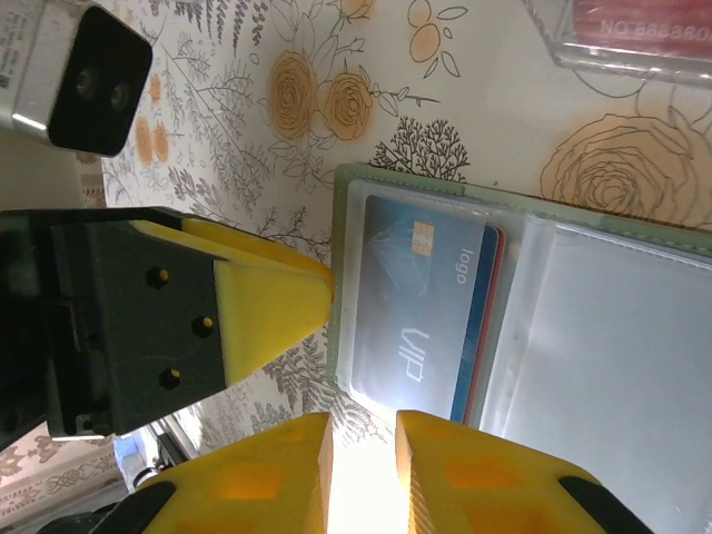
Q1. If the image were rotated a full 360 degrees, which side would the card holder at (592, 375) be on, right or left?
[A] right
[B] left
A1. A

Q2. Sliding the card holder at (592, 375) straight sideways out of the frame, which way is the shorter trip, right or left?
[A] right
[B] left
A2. A

